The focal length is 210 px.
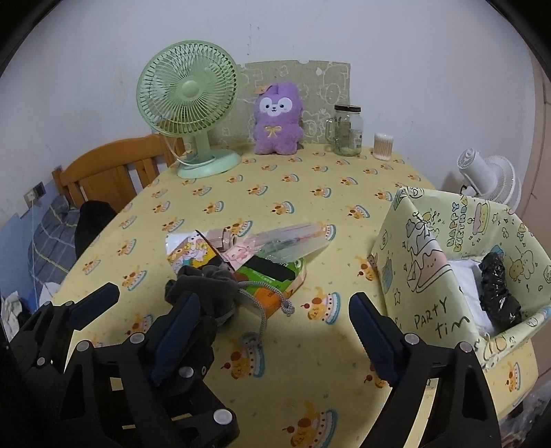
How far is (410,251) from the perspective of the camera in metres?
0.131

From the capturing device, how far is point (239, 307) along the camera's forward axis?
7.76 inches

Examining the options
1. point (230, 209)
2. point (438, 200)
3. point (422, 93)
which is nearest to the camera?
point (438, 200)

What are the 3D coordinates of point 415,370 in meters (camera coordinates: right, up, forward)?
(0.049, -0.046, 0.050)

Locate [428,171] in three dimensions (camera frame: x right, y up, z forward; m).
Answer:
(0.582, 0.247, 0.615)

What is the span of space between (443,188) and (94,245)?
1.100m

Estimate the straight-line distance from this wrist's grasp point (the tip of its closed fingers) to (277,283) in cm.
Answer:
6.0

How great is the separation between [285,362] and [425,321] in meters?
0.111

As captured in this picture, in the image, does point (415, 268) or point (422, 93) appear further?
point (422, 93)

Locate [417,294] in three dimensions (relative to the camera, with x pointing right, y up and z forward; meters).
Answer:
(0.096, -0.038, 0.114)

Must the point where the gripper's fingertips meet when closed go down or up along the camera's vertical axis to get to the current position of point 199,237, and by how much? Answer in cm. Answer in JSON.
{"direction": "up", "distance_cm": 3.7}

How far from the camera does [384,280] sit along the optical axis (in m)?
0.183

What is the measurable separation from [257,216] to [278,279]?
147mm

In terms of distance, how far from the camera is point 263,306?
17.3 cm

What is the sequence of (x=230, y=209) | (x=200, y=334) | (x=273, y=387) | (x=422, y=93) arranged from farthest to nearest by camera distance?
(x=422, y=93), (x=230, y=209), (x=273, y=387), (x=200, y=334)

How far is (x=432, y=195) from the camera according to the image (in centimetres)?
15.6

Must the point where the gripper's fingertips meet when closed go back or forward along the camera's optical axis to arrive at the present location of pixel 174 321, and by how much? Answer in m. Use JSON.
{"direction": "back", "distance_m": 0.047}

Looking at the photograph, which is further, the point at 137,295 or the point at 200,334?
the point at 137,295

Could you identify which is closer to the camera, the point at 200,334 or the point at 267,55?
the point at 200,334

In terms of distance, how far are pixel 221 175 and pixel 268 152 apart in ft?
0.536

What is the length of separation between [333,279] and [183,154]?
666 mm

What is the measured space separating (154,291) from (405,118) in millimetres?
789

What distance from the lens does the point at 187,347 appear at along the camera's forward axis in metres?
0.089

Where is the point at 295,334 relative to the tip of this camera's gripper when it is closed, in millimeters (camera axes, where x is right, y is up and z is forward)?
(18, -48, 42)

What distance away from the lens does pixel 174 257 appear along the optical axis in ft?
0.711

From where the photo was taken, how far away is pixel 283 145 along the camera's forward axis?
0.525 metres

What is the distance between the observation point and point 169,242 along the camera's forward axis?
256mm
